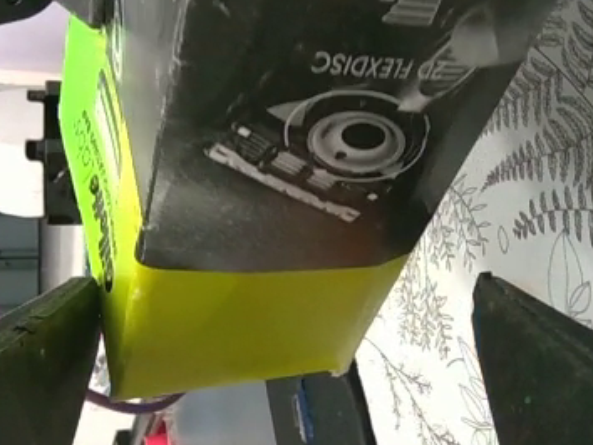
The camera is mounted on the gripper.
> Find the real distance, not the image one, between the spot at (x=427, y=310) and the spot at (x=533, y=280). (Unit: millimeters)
Just about 64 millimeters.
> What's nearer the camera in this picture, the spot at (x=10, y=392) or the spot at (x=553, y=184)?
I'd say the spot at (x=10, y=392).
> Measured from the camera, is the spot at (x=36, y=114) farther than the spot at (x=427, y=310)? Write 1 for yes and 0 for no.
1
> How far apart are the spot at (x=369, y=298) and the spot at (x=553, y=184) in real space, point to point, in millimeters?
Approximately 96 millimeters.
